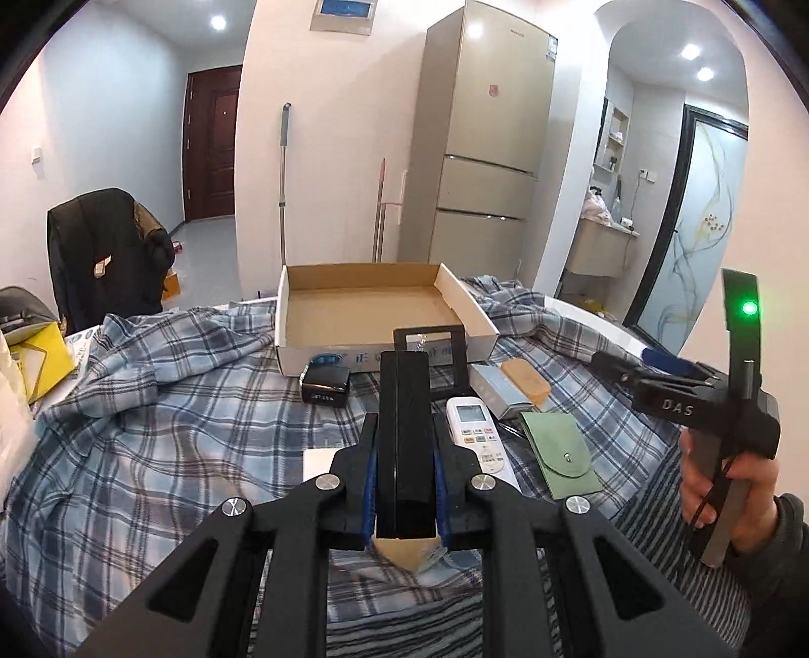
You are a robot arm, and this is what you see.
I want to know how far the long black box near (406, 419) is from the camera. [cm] The camera sees the long black box near (406, 419) at a depth of 9.8 cm.
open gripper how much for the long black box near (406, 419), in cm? The breadth of the long black box near (406, 419) is about 1.7 cm.
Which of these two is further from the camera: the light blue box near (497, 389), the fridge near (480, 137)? Looking at the light blue box near (497, 389) and the fridge near (480, 137), the one further back is the fridge.
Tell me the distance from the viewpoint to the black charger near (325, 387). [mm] The depth of the black charger near (325, 387) is 261 mm.
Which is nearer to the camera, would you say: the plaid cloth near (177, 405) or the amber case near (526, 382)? Of the amber case near (526, 382) and the plaid cloth near (177, 405), the one nearer the lens is the plaid cloth.
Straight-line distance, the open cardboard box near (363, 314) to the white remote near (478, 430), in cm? The 3D distance between the open cardboard box near (363, 314) and the white remote near (478, 430) comes to 21.9 cm.
